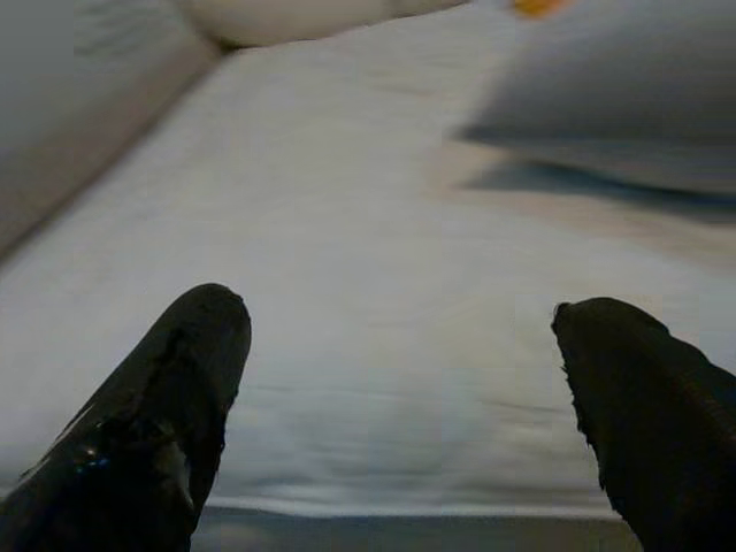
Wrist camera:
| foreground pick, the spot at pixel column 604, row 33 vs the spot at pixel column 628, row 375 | the spot at pixel column 628, row 375 |
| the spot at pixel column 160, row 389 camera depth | 65 millimetres |
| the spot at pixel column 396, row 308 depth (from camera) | 347 millimetres |
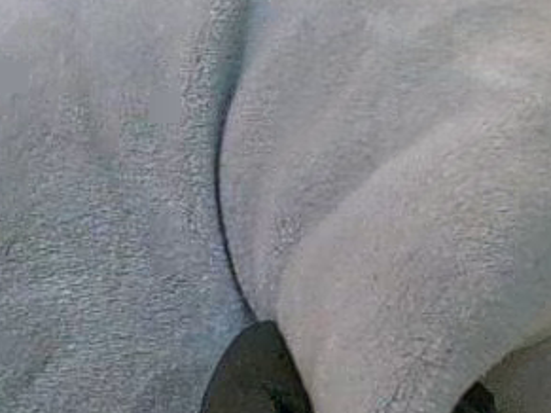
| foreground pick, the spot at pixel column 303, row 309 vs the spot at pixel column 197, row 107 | the spot at pixel column 303, row 309 |
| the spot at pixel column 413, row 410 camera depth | 62 millimetres |
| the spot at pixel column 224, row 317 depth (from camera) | 105 millimetres |
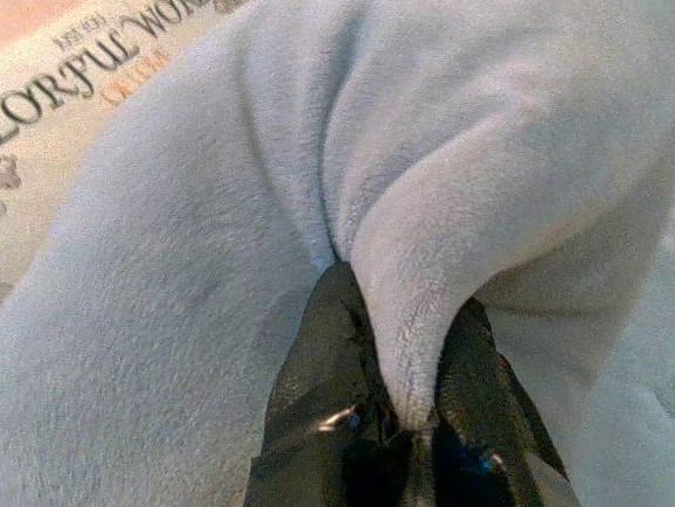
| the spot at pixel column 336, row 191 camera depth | 95 millimetres |
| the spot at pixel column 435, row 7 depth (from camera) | 97 millimetres |
